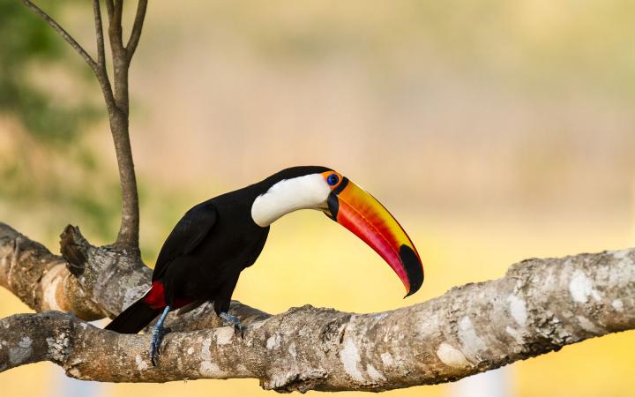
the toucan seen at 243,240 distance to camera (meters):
2.038
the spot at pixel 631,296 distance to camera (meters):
1.452
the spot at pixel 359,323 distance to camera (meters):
1.722
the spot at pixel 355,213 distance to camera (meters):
1.902
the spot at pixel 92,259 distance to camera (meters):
2.157
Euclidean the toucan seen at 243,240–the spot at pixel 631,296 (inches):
29.1
